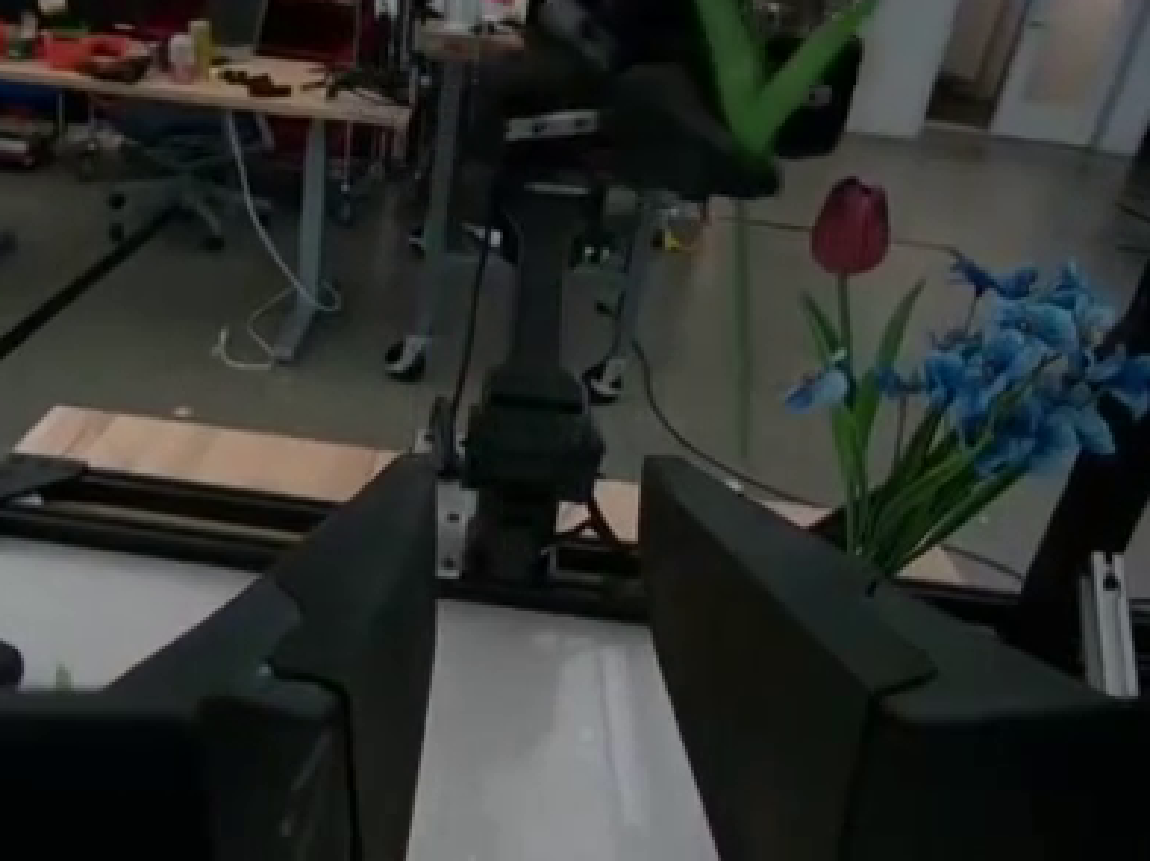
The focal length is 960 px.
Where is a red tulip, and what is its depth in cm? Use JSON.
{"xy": [863, 198], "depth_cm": 41.2}
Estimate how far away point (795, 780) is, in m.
0.069
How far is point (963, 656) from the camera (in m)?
0.062
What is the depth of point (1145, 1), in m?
5.275
